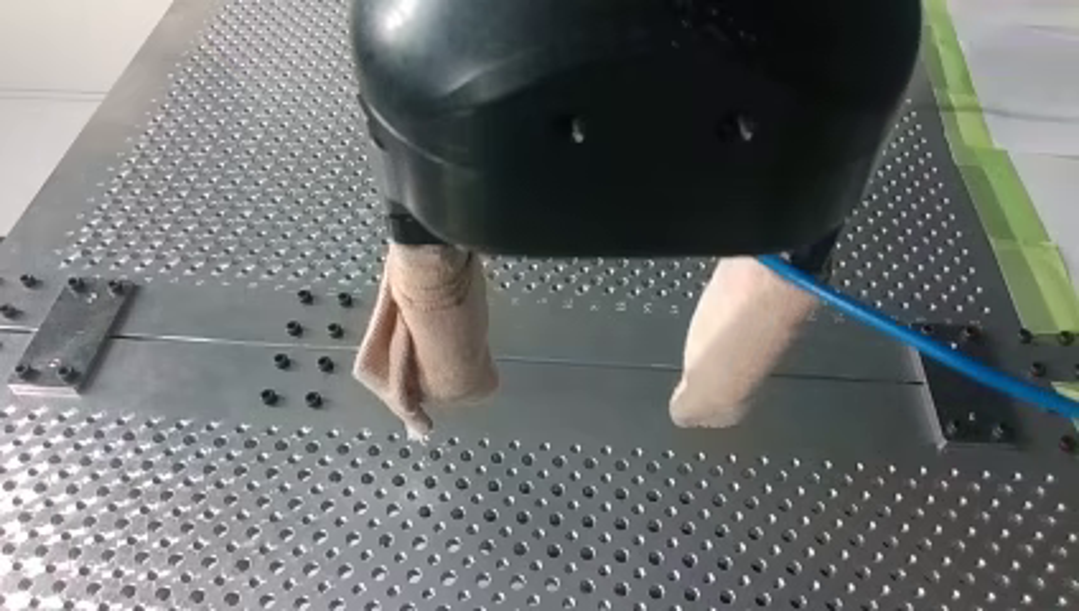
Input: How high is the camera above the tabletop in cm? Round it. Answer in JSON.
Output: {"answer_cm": 44}
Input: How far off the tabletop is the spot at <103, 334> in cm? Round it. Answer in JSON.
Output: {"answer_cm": 0}
